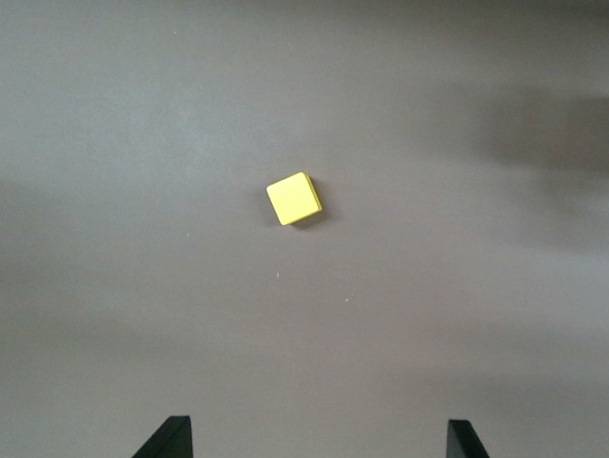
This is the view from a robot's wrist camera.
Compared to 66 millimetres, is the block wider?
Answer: no
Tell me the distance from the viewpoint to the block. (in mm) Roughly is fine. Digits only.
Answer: 517
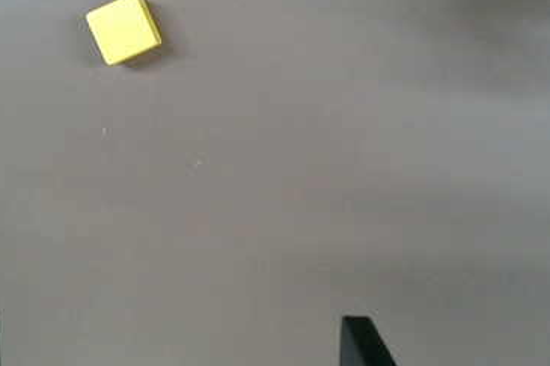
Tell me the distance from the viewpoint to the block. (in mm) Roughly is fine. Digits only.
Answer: 514
